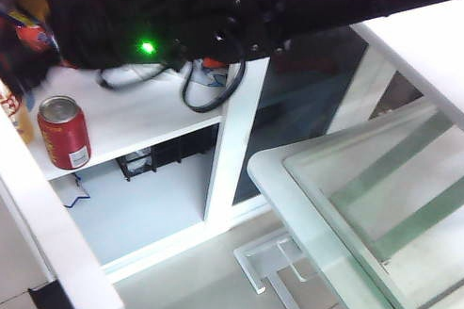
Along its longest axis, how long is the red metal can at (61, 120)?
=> Around 11.9 centimeters long.
